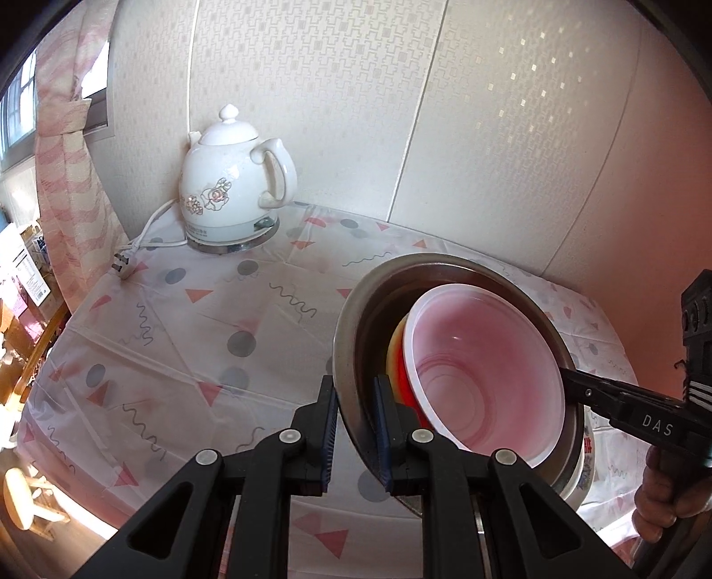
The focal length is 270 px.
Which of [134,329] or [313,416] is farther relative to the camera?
[134,329]

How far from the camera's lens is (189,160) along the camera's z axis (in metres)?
0.27

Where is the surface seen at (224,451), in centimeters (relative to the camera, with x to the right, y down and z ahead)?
(-10.8, 11.7, 18.8)

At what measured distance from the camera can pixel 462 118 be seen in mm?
329

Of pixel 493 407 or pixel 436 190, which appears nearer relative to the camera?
pixel 493 407

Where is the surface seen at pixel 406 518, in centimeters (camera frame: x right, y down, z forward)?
(4.3, 17.0, 17.5)

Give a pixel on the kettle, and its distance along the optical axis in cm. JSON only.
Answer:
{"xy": [232, 201], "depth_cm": 29.9}

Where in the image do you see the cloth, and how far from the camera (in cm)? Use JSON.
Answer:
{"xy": [178, 339], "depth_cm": 24.8}

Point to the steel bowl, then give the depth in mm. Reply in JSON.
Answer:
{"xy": [352, 356], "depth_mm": 120}

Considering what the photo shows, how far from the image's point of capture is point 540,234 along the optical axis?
462 millimetres

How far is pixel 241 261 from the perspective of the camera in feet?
1.12

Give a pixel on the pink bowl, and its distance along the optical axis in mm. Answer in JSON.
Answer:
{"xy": [485, 374], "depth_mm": 173}

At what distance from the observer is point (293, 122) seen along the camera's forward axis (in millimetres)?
358

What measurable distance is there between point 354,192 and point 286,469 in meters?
0.46

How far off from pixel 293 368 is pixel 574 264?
659 mm

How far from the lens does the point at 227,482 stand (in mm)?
62

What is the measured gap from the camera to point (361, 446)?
0.10 meters

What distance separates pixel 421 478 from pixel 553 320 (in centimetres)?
47.0

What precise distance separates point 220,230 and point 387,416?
335 mm

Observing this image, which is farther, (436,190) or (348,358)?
(436,190)

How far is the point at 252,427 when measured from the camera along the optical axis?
0.684 ft
